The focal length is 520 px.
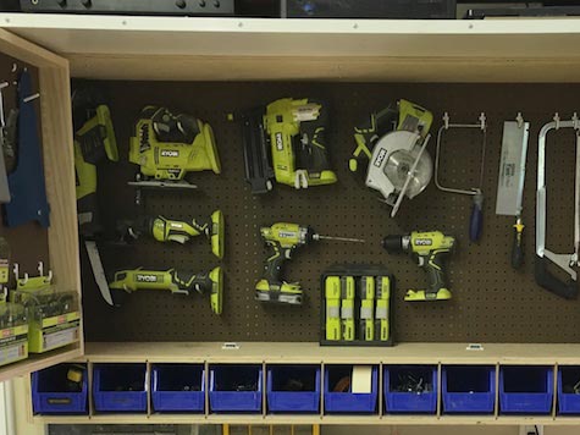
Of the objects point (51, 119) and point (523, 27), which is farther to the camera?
point (51, 119)

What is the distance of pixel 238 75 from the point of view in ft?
4.48

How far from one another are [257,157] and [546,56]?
0.76 meters

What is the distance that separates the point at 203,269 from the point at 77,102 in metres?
0.54

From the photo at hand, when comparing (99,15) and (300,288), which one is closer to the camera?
(99,15)

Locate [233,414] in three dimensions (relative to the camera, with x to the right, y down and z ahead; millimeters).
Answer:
(-134, 487, 1317)

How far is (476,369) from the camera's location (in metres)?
1.36

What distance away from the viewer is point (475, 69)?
119cm

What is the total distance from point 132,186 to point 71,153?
209 millimetres

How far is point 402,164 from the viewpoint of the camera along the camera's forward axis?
1.30 metres

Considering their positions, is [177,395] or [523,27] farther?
[177,395]

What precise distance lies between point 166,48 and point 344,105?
478 millimetres

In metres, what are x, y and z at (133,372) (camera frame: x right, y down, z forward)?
(-0.42, 0.42, 1.50)

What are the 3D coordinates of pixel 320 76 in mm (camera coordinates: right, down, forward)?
(81, -362, 1333)

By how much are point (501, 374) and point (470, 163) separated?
0.56m

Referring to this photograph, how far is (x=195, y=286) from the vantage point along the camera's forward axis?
4.78 ft

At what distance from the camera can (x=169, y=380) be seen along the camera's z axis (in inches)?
56.7

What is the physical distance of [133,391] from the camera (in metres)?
1.37

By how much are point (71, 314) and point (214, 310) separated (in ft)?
1.13

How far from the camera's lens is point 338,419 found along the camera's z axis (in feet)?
4.19

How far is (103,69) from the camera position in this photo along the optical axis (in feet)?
4.49
